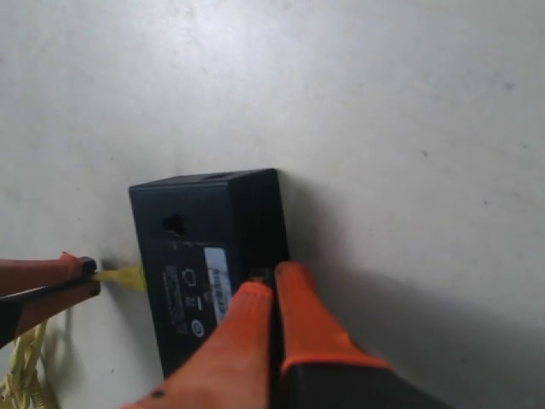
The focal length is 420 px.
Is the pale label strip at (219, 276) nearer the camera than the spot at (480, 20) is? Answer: No
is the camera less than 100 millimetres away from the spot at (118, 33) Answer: No
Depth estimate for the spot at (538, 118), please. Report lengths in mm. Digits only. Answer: 89
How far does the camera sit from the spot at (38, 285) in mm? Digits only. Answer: 180
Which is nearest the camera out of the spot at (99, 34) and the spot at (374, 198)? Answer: spot at (374, 198)
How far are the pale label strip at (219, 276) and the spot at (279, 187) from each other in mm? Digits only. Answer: 35
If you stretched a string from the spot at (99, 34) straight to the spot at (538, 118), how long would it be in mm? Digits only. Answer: 166
